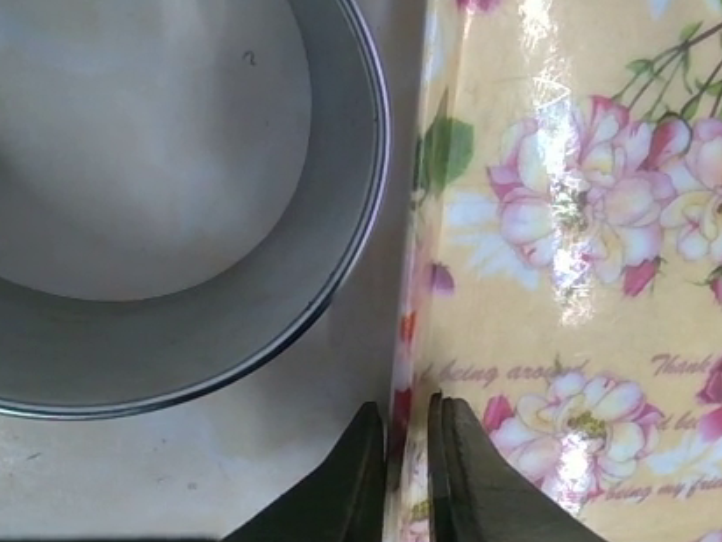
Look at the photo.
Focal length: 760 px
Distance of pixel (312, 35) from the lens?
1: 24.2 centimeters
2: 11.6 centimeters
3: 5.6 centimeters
2

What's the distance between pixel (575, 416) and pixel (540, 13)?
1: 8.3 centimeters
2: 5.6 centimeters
1

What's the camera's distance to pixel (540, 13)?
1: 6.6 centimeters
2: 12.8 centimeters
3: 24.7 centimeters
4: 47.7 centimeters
2

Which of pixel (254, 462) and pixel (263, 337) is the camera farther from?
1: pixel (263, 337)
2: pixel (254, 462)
2

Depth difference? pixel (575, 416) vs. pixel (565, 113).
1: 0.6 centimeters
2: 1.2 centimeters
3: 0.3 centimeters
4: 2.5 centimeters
4

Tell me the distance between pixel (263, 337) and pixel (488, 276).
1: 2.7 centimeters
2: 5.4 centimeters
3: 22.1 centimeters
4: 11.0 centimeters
2

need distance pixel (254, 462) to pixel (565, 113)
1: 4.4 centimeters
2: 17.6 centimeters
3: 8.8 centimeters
3

